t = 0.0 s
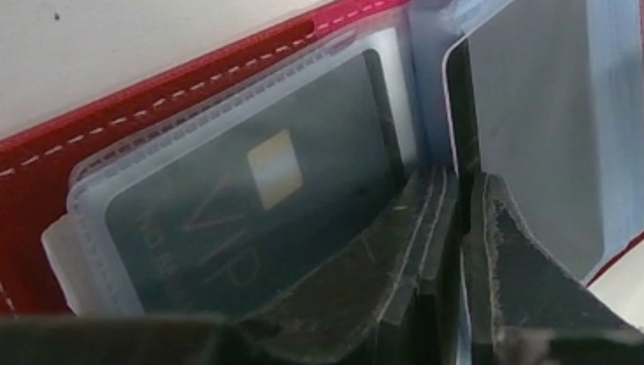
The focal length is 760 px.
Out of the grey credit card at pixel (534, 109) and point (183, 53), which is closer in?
point (183, 53)
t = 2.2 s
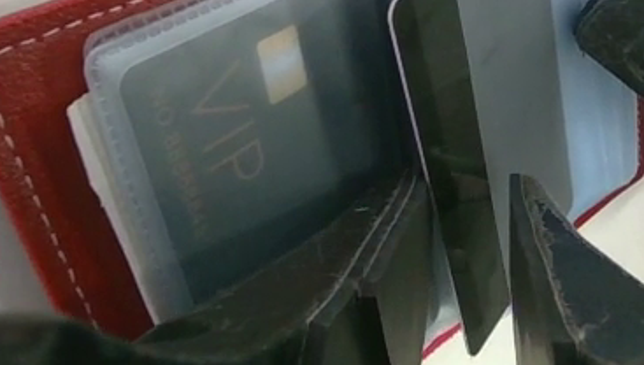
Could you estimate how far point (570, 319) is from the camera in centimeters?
7.4 cm
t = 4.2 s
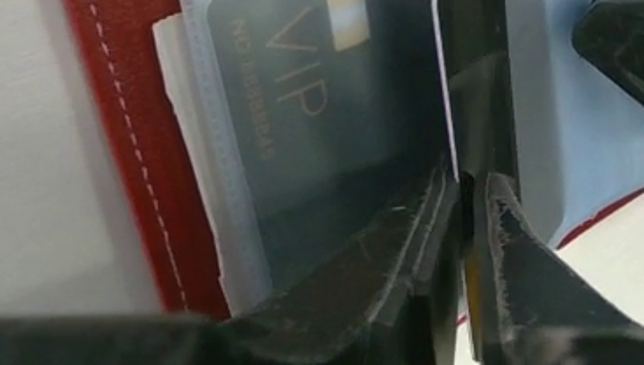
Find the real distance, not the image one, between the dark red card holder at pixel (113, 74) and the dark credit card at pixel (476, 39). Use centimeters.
6.7 cm
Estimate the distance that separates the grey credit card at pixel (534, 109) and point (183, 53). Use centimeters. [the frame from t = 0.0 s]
7.9 cm
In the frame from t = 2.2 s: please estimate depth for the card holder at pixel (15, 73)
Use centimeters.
10.2 cm
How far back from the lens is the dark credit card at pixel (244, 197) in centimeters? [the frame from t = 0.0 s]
12.1 cm
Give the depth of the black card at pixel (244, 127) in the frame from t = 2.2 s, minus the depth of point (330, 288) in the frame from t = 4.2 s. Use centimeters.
3.1 cm
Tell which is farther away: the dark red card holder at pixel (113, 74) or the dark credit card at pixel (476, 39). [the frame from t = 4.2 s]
the dark credit card
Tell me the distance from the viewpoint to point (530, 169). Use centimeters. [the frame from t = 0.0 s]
16.5 cm
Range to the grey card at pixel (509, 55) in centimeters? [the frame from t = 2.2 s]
15.1 cm
